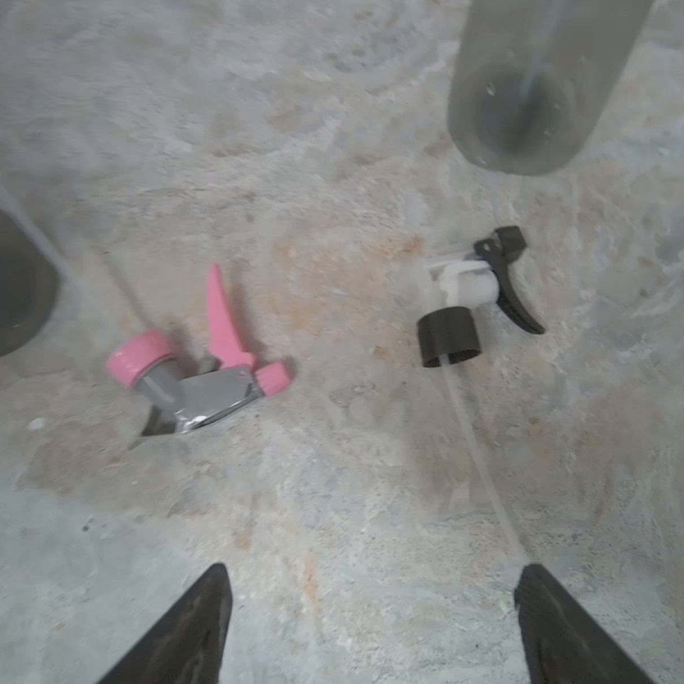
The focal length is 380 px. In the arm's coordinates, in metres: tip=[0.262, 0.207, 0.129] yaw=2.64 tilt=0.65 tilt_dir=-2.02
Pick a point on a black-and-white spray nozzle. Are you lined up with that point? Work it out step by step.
Black-and-white spray nozzle: at (472, 281)
Spot straight below the gripper: (384, 505)
Offset right in the image ≈ 0.048 m
Offset up in the image ≈ 0.112 m
Image right, in the arm's axes = (cos(yaw), sin(yaw)) = (cos(2.64), sin(2.64)) = (-0.877, 0.481)
Image up, in the arm's axes = (-sin(yaw), cos(yaw)) = (-0.481, -0.877)
Move = offset right · image right + offset up · image up = 0.048 · (-0.877, 0.481) + 0.112 · (-0.481, -0.877) = (-0.096, -0.075) m
New position = tip + move = (0.262, 0.207) + (-0.096, -0.075) = (0.166, 0.132) m
Distance to move = √((-0.096)² + (-0.075)²) = 0.122 m
Lined up (within 0.02 m)? 0.122 ≥ 0.02, so no
